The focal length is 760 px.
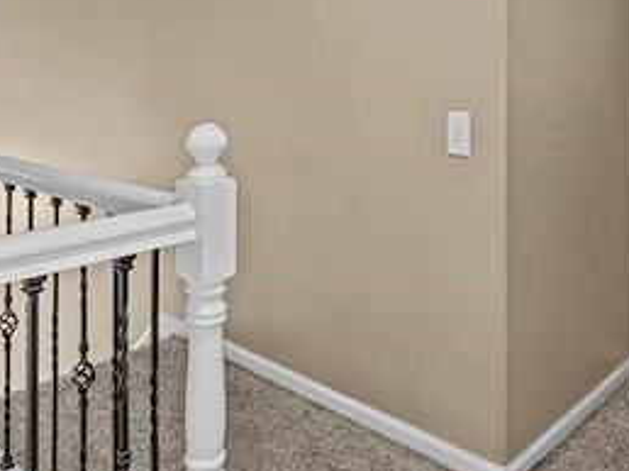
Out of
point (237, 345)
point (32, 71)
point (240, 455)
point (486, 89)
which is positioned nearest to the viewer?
point (486, 89)

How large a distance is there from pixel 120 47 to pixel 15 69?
1.16 meters

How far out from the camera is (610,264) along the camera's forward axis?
8.72 ft

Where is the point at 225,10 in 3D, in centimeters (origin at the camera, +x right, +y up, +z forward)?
(-34, 87, 283)

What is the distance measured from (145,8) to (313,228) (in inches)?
54.0

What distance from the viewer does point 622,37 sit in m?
2.59

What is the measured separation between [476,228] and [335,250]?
58 centimetres

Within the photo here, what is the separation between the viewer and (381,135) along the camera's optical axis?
2.33 m

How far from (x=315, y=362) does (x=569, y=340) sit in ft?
2.74

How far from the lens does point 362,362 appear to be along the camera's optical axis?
8.27 ft

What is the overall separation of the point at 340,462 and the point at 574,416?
0.76 meters

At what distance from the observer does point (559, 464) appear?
2.30 metres

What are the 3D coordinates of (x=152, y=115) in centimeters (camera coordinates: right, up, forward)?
(-71, 54, 331)

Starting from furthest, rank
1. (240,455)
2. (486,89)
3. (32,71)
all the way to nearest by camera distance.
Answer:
1. (32,71)
2. (240,455)
3. (486,89)

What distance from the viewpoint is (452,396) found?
2.26 m

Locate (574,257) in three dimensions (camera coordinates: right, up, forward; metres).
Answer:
(0.82, -0.06, 2.42)

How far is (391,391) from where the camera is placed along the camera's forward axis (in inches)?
96.3

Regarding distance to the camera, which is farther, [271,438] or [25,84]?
[25,84]

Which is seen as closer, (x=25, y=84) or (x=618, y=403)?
(x=618, y=403)

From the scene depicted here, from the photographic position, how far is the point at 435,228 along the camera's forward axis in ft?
7.31

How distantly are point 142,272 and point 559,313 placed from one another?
82.1 inches

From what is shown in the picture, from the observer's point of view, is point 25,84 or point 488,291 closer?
point 488,291

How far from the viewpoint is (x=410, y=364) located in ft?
7.78
